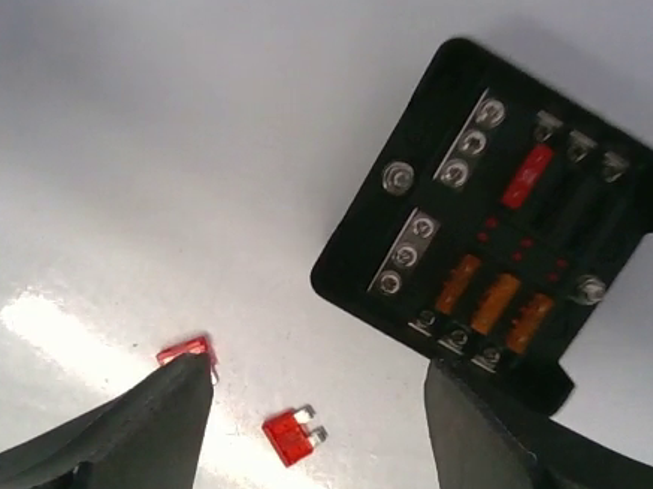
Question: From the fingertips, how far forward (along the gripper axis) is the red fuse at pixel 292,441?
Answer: 19 mm

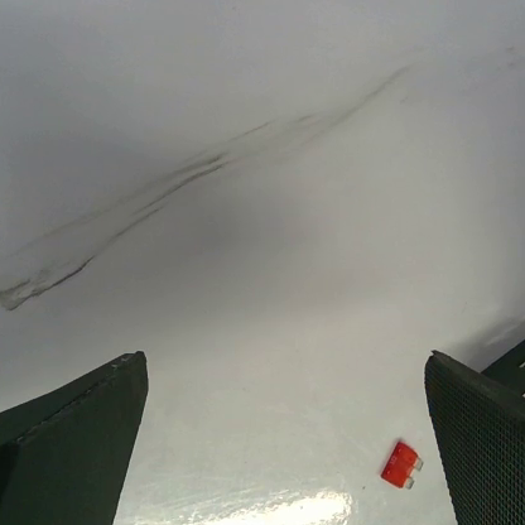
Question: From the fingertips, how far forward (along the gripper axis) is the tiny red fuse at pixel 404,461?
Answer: 8 mm

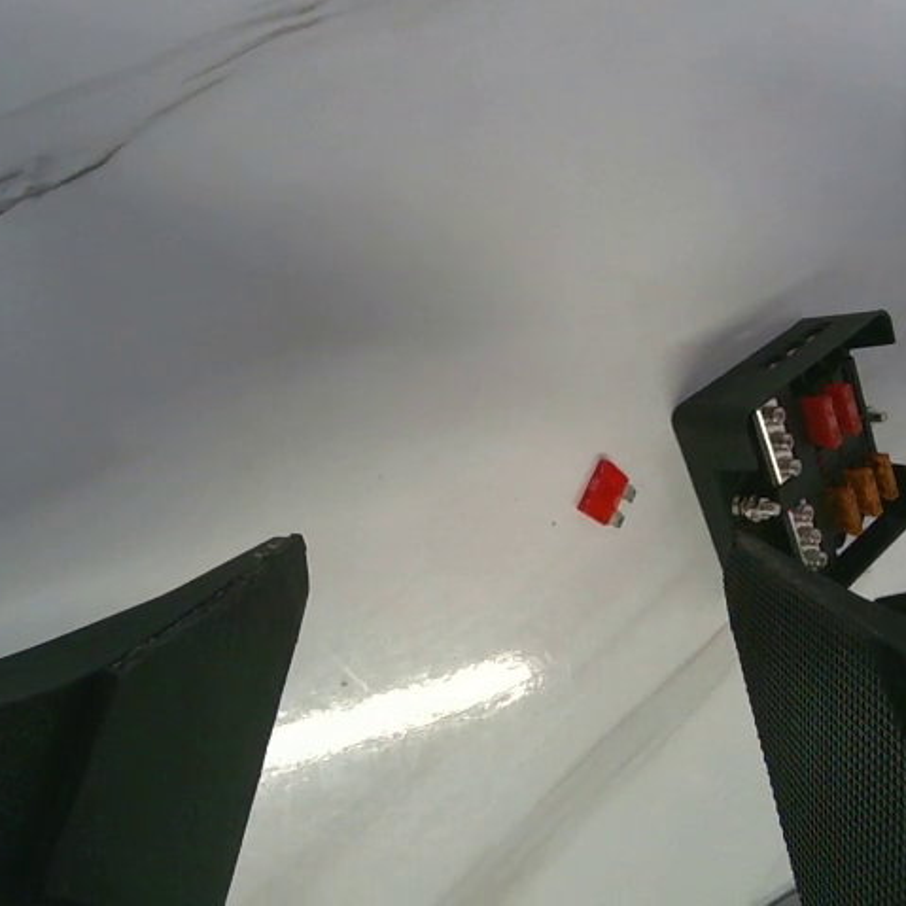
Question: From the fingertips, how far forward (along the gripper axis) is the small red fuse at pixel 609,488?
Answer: 67 mm

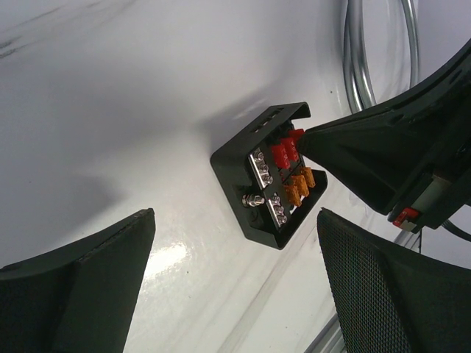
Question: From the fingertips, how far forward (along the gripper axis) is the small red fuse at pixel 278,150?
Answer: 67 mm

